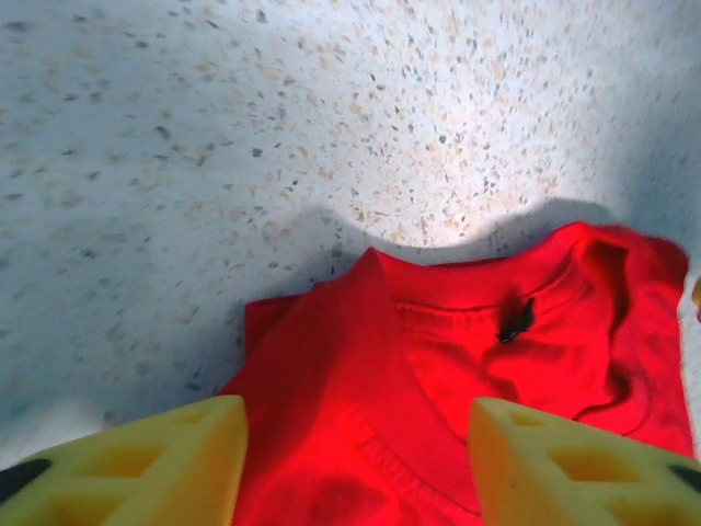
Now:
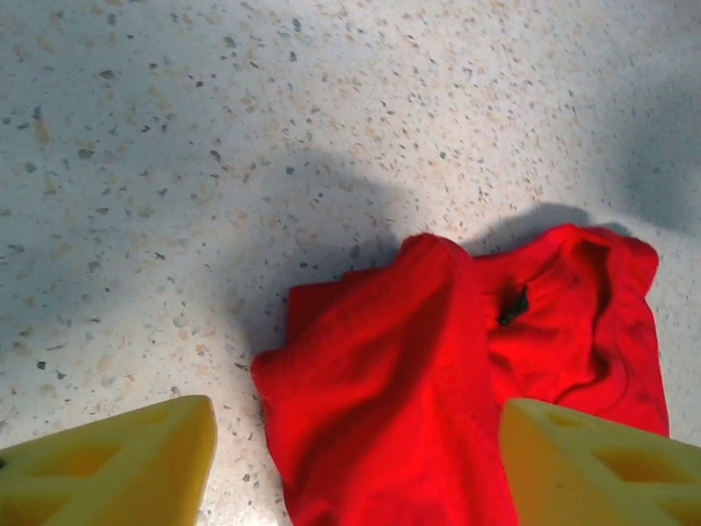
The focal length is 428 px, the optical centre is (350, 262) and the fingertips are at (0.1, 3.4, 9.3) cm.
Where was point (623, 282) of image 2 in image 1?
[644, 289]
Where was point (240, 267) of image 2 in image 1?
[194, 269]
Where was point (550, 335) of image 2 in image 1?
[560, 353]
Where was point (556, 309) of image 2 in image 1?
[567, 323]
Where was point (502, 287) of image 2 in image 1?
[504, 299]
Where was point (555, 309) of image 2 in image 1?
[566, 323]
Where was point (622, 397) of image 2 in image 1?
[645, 419]
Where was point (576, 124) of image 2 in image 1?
[595, 108]
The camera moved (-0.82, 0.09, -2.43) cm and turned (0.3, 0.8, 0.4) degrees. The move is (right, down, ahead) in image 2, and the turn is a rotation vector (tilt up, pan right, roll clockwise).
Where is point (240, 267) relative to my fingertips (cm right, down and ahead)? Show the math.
Match in image 1: (194, 269)
Lens distortion: small
With the camera's turn undone = (194, 269) rotated by (-0.3, -0.8, -0.4) degrees = (187, 272)
Parallax in x = 187 − 240 = -53 px
Pixels from centre = 187 − 350 = -163 px
Depth = (focal length × move right − pixels from centre × move ahead) ÷ parallax = (428 × (-0.82) − (-163) × (-2.43)) ÷ (-53) = (-350.96 − 396.09) ÷ (-53) = -747.05 ÷ (-53) = 14.1 cm
Right of the camera = (x − centre x) × depth ÷ focal length = (240 − 350) × 14.1 ÷ 428 = -3.6 cm
Down from the camera = (y − centre y) × depth ÷ focal length = (267 − 262) × 14.1 ÷ 428 = 0.2 cm
Offset = (right, down, depth) − fingertips = (-3.6, 0.2, 14.1) − (0.1, 3.4, 9.3) = (-3.7, -3.2, 4.8) cm
Would the fingertips close on that exact spot? no
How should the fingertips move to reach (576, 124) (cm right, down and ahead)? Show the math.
Match in image 1: (595, 108)
Lens distortion: small
With the camera's turn undone = (595, 108) rotated by (-0.3, -0.8, -0.4) degrees = (586, 110)
Parallax in y = 110 − 124 = -14 px
Pixels from centre = 110 − 262 = -152 px
Depth = (focal length × move down − pixels from centre × move ahead) ÷ parallax = (428 × 0.09 − (-152) × (-2.43)) ÷ (-14) = (38.52 − 369.36) ÷ (-14) = -330.84 ÷ (-14) = 23.6 cm
Right of the camera ≈ 12.6 cm
Down from the camera ≈ -7.7 cm
Offset = (right, down, depth) − fingertips = (12.6, -7.7, 23.6) − (0.1, 3.4, 9.3) = (12.5, -11.1, 14.3) cm
Would the fingertips close on that exact spot? no
